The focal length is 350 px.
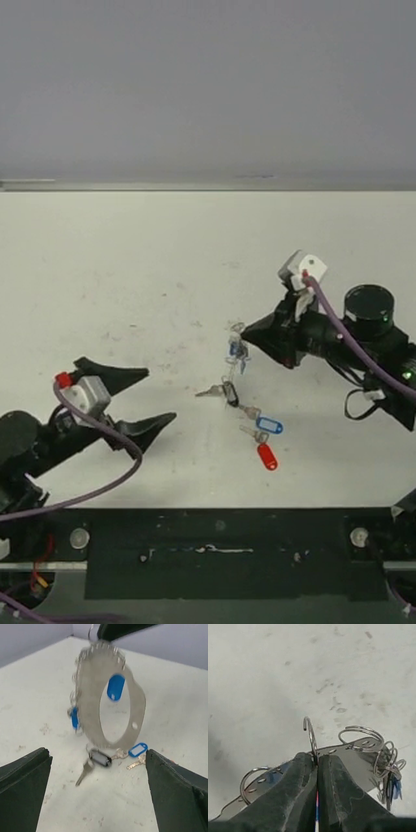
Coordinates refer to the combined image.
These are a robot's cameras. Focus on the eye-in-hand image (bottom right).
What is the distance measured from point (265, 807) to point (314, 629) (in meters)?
0.41

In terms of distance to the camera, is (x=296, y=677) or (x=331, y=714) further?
(x=296, y=677)

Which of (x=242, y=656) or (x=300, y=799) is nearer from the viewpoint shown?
(x=300, y=799)

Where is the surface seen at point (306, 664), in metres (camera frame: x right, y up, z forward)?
(-0.006, 0.080, 0.447)

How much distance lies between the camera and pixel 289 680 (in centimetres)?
44.2

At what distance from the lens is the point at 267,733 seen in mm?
417

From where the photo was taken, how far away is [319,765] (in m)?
0.13

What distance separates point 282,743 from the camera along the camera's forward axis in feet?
1.34

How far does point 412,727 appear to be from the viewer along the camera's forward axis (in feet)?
1.26

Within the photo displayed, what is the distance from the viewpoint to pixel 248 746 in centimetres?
41.5

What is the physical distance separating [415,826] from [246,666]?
0.45m

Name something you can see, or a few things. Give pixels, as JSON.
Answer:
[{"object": "keyring", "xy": [364, 765]}]

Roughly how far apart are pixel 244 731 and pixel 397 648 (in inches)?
8.35

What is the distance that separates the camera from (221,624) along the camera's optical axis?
50.4cm

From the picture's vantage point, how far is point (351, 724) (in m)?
0.40

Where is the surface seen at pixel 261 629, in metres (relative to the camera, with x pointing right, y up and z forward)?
(-0.070, 0.136, 0.486)

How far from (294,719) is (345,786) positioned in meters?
0.32

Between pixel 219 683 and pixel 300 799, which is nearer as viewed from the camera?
pixel 300 799
